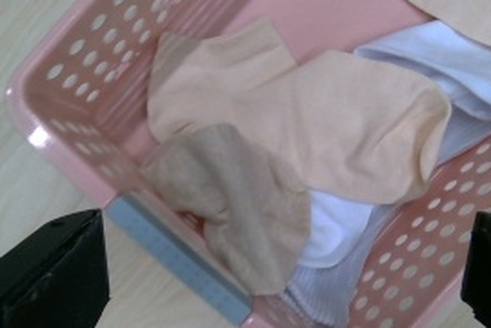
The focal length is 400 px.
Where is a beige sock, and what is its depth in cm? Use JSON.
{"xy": [215, 175], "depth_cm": 19.4}
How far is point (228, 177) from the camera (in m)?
0.187
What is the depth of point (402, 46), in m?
0.233
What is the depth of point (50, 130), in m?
0.169
